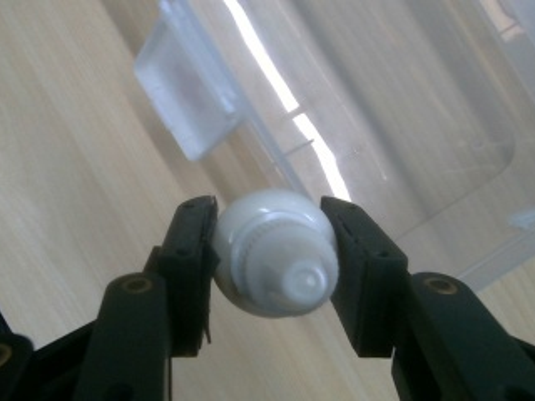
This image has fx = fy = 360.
### the small white bottle @ (273, 238), width
1.0 inches

